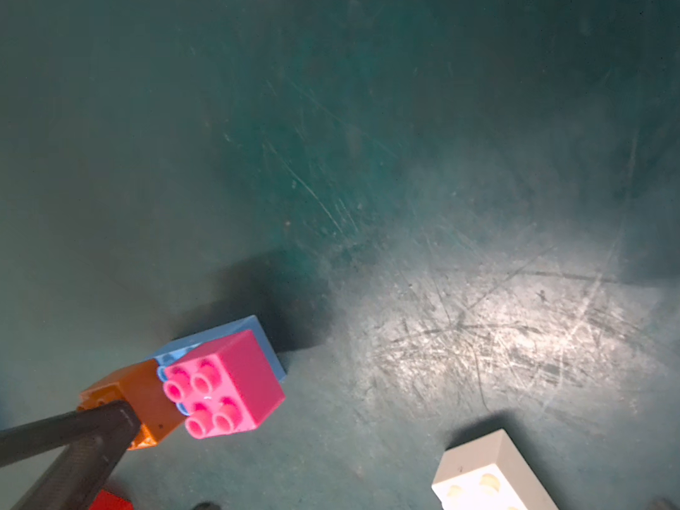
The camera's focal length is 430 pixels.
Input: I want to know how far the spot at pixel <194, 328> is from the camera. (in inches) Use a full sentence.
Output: From where the picture was taken, the spot at pixel <194, 328> is about 9.0 in away.
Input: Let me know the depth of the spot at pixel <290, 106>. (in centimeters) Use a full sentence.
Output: The camera is separated from the spot at pixel <290, 106> by 16.4 cm.
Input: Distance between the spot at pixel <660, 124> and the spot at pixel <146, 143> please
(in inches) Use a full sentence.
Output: The distance separating the spot at pixel <660, 124> and the spot at pixel <146, 143> is roughly 7.7 in.
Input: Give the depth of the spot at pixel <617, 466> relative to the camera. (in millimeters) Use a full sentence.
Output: Measured from the camera, the spot at pixel <617, 466> is 142 mm away.
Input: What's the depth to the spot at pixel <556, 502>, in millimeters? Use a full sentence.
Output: From the lens, the spot at pixel <556, 502> is about 160 mm away.
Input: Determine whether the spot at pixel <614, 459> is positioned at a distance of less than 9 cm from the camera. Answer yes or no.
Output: No
